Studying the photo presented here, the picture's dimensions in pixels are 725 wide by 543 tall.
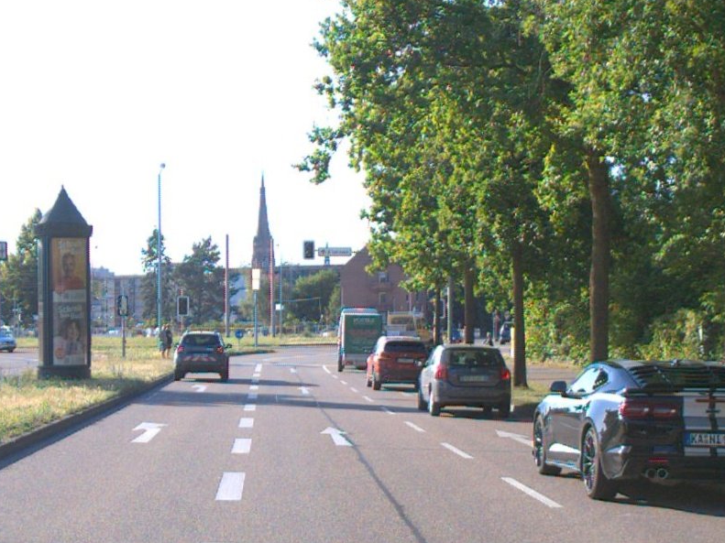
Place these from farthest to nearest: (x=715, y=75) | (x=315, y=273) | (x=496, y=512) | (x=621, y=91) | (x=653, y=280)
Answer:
(x=315, y=273), (x=653, y=280), (x=621, y=91), (x=715, y=75), (x=496, y=512)

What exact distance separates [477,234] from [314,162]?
7407 mm

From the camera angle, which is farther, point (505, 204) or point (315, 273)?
point (315, 273)

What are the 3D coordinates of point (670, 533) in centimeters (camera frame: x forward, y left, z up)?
(1230, -251, -205)

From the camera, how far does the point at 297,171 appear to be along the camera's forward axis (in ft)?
116

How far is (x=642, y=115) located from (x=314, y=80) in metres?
8.43

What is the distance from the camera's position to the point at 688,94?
2169 cm

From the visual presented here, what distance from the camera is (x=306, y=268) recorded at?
254 feet

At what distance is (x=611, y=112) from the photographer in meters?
25.2

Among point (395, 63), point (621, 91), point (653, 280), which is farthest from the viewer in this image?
point (653, 280)

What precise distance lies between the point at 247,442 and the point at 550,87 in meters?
11.2

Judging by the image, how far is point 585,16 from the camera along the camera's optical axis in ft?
72.4

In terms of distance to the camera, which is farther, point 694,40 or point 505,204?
point 505,204

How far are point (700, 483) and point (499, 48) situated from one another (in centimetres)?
1753

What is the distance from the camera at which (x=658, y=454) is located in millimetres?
13564

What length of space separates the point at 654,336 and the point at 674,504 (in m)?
33.7

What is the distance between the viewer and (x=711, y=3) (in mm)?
21096

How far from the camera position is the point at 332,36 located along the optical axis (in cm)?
3110

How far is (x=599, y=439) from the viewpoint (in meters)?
14.7

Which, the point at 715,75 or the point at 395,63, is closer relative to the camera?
the point at 715,75

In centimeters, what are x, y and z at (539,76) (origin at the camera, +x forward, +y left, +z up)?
(2905, -337, 357)

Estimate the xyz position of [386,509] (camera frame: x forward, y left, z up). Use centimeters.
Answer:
(1342, -22, -206)

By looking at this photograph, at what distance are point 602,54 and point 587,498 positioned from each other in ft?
37.1
